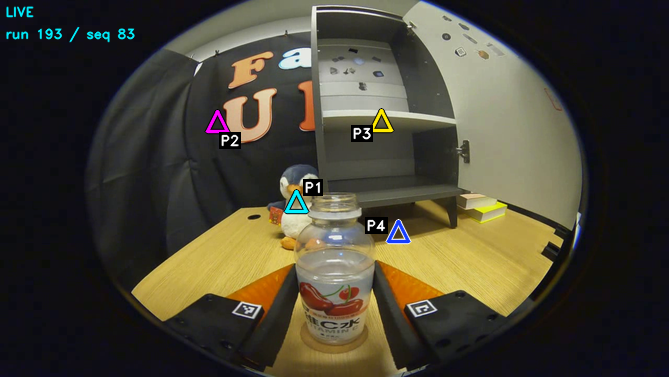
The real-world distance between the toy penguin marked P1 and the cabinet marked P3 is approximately 29.2 cm.
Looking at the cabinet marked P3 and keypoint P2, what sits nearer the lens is the cabinet marked P3.
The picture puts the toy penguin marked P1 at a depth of 38.3 cm.
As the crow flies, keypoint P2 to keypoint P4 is 106.4 cm.
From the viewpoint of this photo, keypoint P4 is 43.8 cm away.
